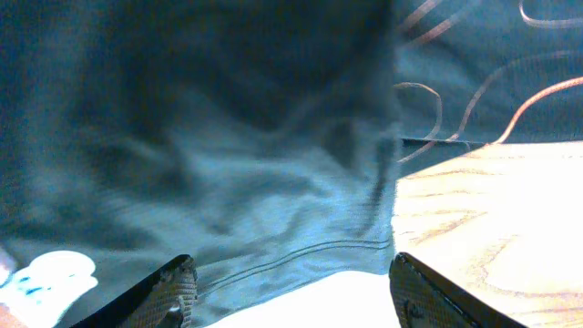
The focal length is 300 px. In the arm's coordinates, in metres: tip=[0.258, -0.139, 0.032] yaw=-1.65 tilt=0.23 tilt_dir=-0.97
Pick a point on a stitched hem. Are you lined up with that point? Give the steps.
Stitched hem: pixel (301, 254)
Spot straight below the gripper: (274, 209)
Offset right in the picture ≈ 0.013 m
Offset up in the picture ≈ -0.025 m
Picture right, in the arm's axes = (cos(yaw), sin(yaw)) = (cos(-1.65), sin(-1.65)) = (-0.079, -0.997)
Picture up, in the arm's axes = (-sin(yaw), cos(yaw)) = (0.997, -0.079)
Move = offset right · picture right + offset up · picture up = 0.013 · (-0.079, -0.997) + (-0.025) · (0.997, -0.079) = (-0.026, -0.011) m
New position = tip + move = (0.258, -0.139) + (-0.026, -0.011) = (0.232, -0.150) m
Distance to move = √((-0.026)² + (-0.011)²) = 0.028 m
Lined up (within 0.02 m)? 0.028 ≥ 0.02, so no
